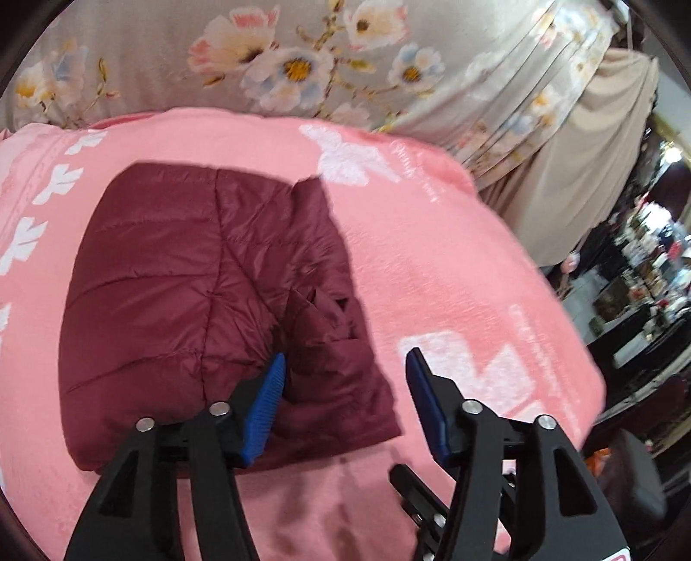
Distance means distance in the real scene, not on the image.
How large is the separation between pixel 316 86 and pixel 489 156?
2.005 ft

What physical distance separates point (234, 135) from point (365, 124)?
39.7cm

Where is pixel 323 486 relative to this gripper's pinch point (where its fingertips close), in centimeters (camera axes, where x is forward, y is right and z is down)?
(4.2, -1.8, 12.4)

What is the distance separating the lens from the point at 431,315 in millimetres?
337

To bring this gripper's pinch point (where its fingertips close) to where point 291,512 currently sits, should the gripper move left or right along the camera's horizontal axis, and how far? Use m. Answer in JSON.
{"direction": "left", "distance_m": 0.042}

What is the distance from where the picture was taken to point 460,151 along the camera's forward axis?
781 millimetres

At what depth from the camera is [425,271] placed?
395 millimetres

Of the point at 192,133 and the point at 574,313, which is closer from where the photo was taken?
the point at 192,133

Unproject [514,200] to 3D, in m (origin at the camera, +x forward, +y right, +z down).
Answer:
(0.817, 0.627, -0.333)

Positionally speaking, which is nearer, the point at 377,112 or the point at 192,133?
the point at 192,133

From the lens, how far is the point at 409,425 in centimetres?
23.4

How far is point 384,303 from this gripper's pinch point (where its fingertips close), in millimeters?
198

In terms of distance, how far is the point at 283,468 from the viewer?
6.80 inches

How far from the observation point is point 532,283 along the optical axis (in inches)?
21.42

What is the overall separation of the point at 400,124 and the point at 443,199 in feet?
0.890

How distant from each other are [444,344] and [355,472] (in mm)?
190

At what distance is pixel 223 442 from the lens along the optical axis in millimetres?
61

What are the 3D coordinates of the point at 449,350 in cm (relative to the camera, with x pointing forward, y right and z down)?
(31.1, 12.9, 7.6)

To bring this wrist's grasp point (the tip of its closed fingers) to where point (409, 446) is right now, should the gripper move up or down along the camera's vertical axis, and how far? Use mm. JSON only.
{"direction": "down", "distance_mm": 114}

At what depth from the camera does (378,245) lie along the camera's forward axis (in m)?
0.393

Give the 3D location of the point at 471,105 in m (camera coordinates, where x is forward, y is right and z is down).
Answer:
(0.607, 0.380, -0.561)

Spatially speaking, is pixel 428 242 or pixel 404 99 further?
pixel 404 99

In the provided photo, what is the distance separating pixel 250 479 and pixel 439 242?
45.9cm

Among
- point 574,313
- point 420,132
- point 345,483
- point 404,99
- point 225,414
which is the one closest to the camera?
point 225,414

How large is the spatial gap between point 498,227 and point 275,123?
0.673 meters

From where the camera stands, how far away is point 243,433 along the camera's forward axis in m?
0.066

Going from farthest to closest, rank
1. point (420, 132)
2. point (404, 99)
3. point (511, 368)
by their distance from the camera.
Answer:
point (420, 132)
point (404, 99)
point (511, 368)
